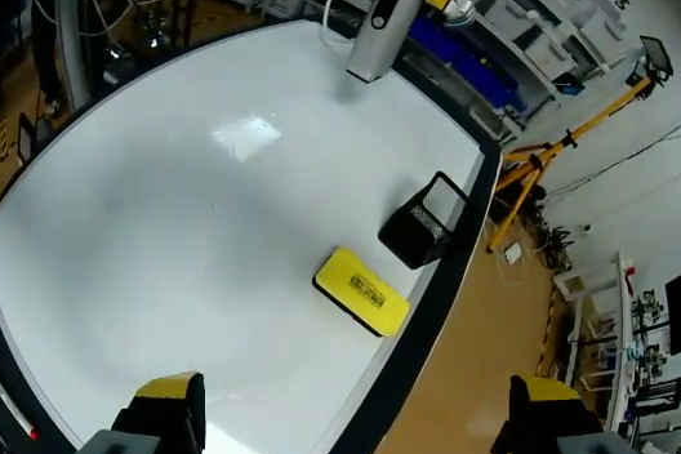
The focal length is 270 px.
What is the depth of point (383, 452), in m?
1.005
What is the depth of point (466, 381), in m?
1.300
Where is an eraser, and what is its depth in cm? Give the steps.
Location: (364, 292)
Endpoints: (325, 261), (401, 326)
Span in pixels = sqrt((401 - 325)**2 + (326 - 261)**2) = 100 px
Physical span ~ 11.3 cm
Distance = focal length * physical span / span in pixels = 270 * 11.3 / 100 = 30.5 cm
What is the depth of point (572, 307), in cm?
200.9
